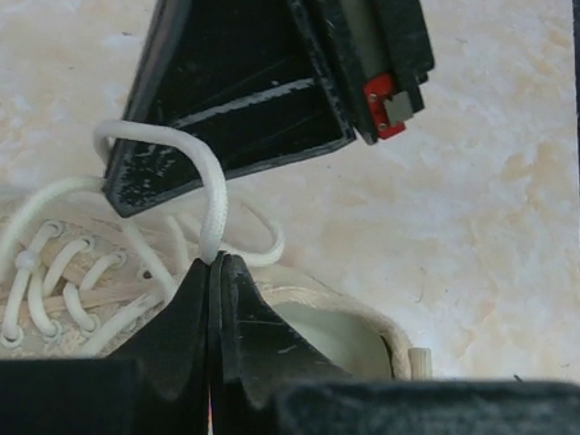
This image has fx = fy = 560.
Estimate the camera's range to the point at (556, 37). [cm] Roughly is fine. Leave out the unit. 44
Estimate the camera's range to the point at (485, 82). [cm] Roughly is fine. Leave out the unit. 40
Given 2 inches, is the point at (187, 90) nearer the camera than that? no
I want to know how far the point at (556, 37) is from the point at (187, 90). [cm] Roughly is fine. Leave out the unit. 38
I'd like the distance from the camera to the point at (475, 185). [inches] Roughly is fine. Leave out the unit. 14
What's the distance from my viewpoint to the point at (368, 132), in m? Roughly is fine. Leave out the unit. 0.15
